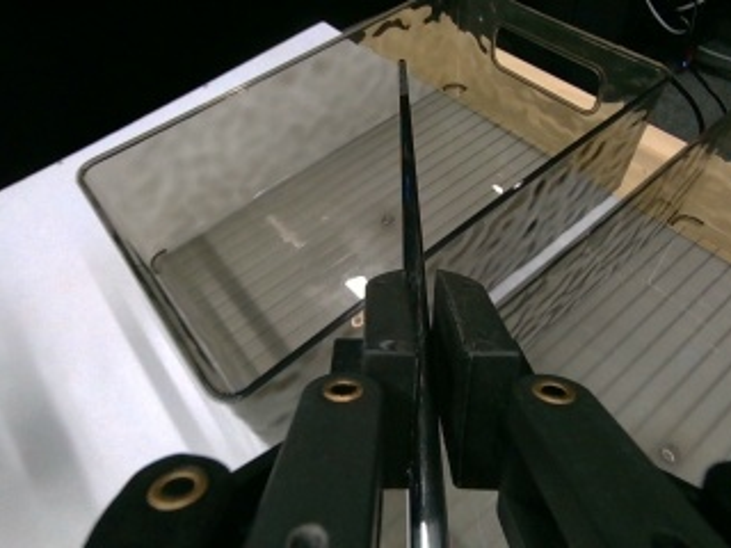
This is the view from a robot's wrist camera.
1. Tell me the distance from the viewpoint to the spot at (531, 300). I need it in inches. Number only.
7.7
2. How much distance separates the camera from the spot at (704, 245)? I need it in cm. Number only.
27.0
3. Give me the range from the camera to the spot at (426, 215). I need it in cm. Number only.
29.9
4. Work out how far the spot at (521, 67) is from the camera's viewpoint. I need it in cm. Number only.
33.5
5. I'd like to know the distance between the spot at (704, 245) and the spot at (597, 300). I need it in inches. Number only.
2.9
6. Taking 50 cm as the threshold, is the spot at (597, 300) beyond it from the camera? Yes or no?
No
